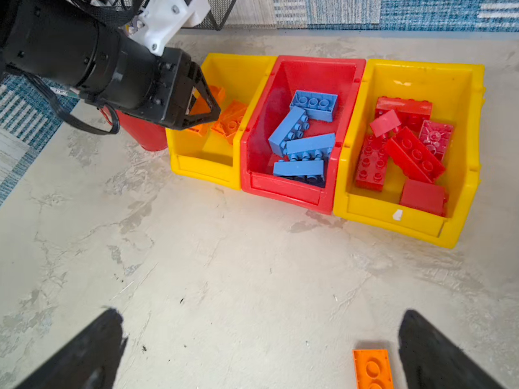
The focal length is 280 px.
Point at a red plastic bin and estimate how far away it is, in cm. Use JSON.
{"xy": [300, 73], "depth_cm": 39.8}
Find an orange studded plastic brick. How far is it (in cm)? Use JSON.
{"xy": [372, 364], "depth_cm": 26.6}
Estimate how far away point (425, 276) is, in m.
0.295
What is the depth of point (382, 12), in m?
0.482
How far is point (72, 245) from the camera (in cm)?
44.9
